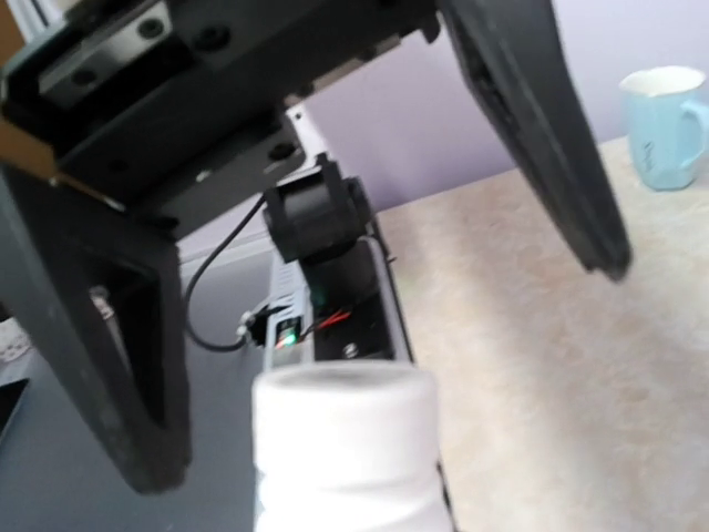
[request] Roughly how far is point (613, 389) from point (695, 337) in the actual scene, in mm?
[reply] Somewhere around 81 millimeters.
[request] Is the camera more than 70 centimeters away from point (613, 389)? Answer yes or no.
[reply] no
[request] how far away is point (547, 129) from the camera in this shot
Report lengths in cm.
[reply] Looks like 8 centimeters.
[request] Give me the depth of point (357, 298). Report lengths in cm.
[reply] Its depth is about 53 centimeters.
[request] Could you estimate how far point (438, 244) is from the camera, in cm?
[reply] The depth is 59 centimeters.
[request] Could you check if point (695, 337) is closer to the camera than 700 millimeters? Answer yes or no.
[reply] yes
